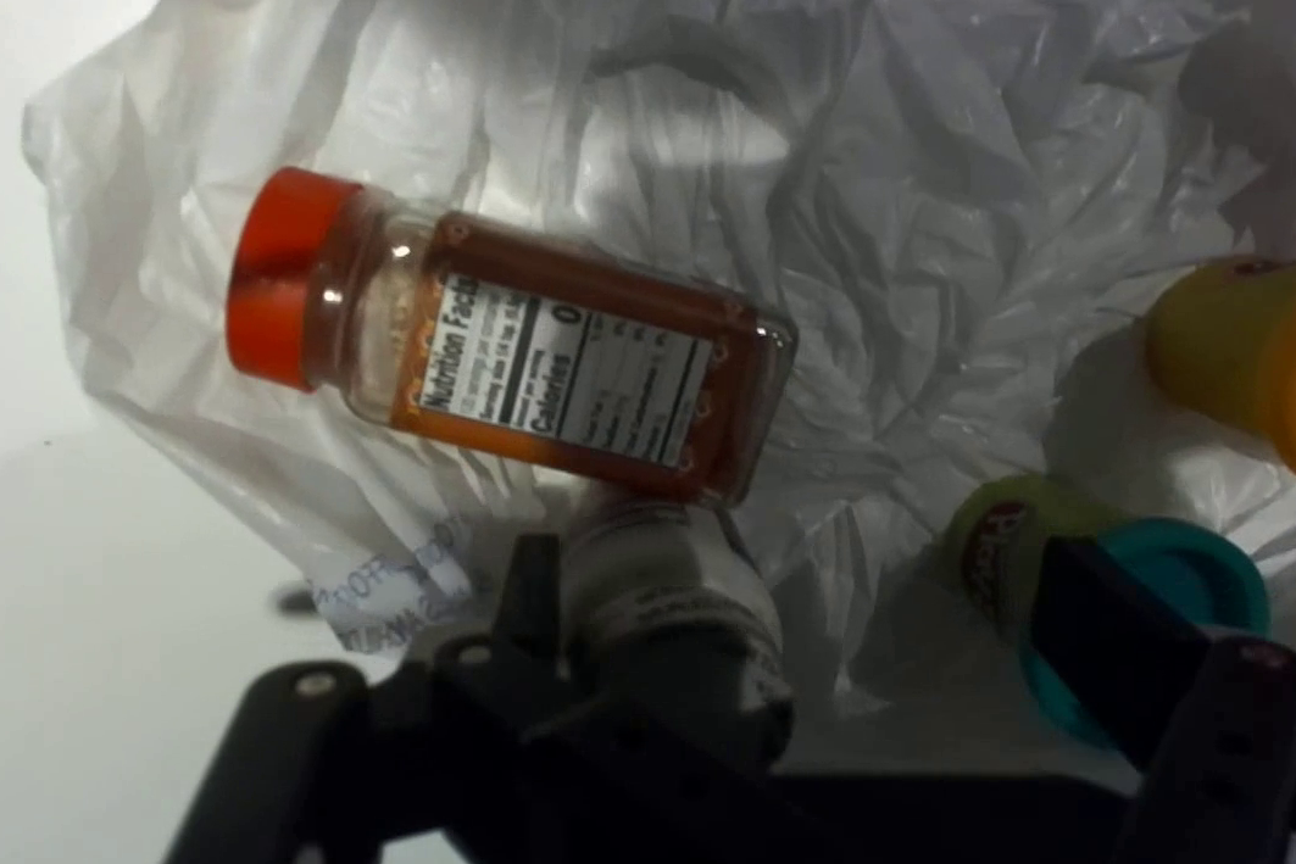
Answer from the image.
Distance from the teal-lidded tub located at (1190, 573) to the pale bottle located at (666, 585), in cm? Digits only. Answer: 11.4
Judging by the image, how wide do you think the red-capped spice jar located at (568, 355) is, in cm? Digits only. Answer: 4.4
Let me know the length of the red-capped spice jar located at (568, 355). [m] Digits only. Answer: 0.107
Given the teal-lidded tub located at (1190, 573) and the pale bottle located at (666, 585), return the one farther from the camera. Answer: teal-lidded tub
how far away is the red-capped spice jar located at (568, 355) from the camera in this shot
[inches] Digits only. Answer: 6.7
